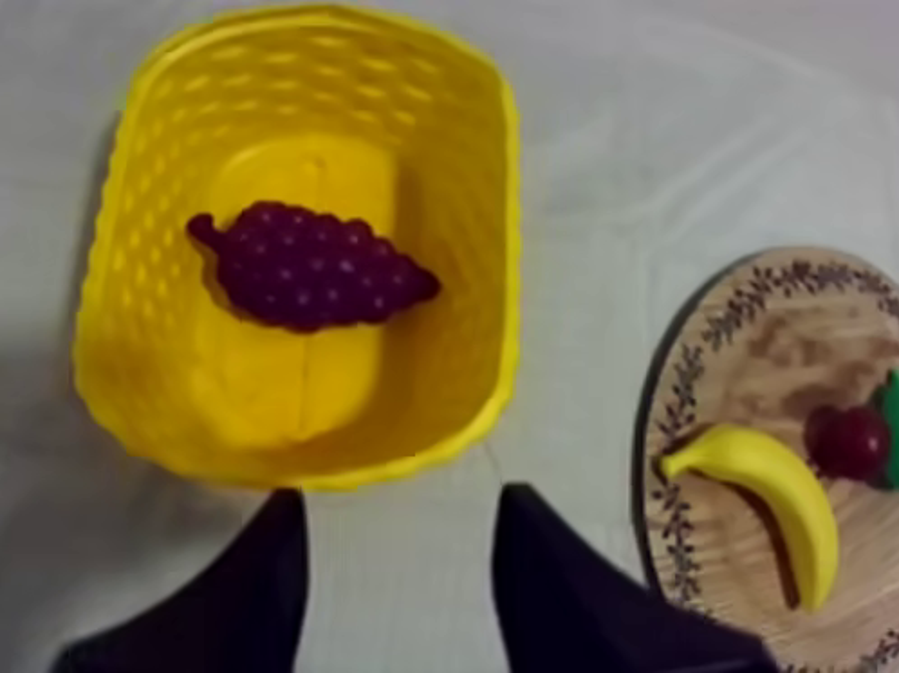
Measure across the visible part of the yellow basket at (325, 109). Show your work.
True size ≈ 18.6 cm
Edges: (94, 243), (516, 250)
Size in pixels = √((516 − 94)² + (250 − 243)²) = 422 px
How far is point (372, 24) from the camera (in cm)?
32.1
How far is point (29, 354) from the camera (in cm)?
37.6
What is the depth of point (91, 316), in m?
0.28
